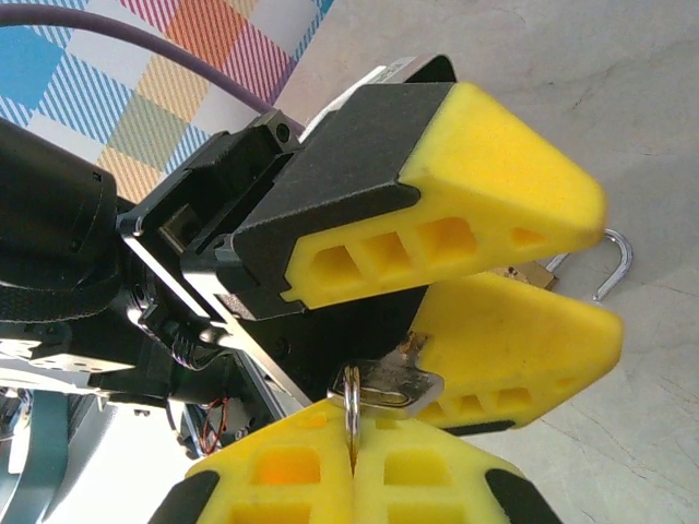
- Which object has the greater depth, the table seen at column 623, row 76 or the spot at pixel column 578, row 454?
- The table seen at column 623, row 76
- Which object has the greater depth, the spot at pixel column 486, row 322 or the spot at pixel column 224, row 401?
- The spot at pixel column 224, row 401
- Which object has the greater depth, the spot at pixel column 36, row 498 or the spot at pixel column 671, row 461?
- The spot at pixel column 36, row 498
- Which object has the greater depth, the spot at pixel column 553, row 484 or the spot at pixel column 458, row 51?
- The spot at pixel column 458, row 51
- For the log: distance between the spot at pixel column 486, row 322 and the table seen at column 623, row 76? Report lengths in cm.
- 27.3 cm
